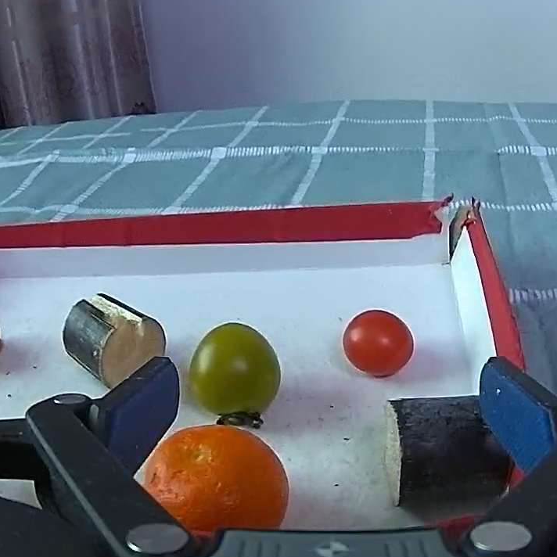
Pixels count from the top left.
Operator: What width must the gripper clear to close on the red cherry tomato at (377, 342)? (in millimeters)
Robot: A grasp on the red cherry tomato at (377, 342) requires a jaw opening of about 29 mm.
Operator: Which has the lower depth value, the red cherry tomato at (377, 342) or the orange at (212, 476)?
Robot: In the comparison between the red cherry tomato at (377, 342) and the orange at (212, 476), the closer to the camera is the orange.
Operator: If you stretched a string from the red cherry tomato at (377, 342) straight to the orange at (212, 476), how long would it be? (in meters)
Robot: The Euclidean distance from the red cherry tomato at (377, 342) to the orange at (212, 476) measures 0.097 m.
